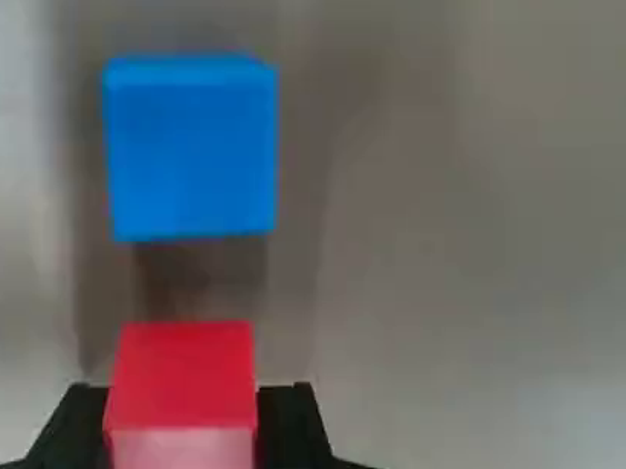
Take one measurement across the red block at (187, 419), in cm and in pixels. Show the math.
Physical span ~ 3.1 cm
Edge pixels: (104, 419), (255, 419)
Apparent span = 255 - 104 = 151 px
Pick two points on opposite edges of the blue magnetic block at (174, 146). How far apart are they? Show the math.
Physical span ~ 3.5 cm
Edge pixels: (107, 150), (275, 142)
Apparent span = sqrt((275 - 107)**2 + (150 - 142)**2) = 168 px
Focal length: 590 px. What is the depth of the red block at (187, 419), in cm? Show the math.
Depth = focal length * physical span / apparent span = 590 * 3.1 / 151 = 12.1 cm
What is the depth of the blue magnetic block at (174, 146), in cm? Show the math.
Depth = focal length * physical span / apparent span = 590 * 3.5 / 168 = 12.3 cm
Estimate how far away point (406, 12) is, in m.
0.154
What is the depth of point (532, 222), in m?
0.181
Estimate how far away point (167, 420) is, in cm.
12.1
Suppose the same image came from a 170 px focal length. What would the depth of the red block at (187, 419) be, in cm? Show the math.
Depth = focal length * physical span / apparent span = 170 * 3.1 / 151 = 3.5 cm
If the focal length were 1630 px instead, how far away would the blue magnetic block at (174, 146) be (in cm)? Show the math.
Depth = focal length * physical span / apparent span = 1630 * 3.5 / 168 = 34.0 cm
